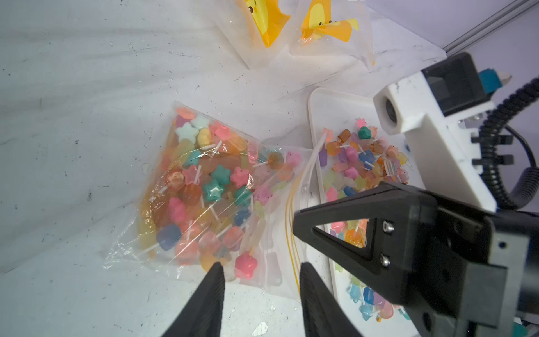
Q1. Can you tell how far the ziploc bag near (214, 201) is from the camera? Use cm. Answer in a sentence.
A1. It's about 20.6 cm away.

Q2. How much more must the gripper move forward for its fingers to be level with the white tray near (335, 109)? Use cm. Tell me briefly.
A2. About 27.7 cm.

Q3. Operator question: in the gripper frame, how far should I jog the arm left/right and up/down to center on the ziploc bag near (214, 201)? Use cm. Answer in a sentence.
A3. The alignment correction needed for the ziploc bag near (214, 201) in the gripper frame is 5.6 cm to the left and 3.8 cm down.

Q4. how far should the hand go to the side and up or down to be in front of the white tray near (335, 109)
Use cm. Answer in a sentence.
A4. That's 12.3 cm to the right and 2.1 cm up.

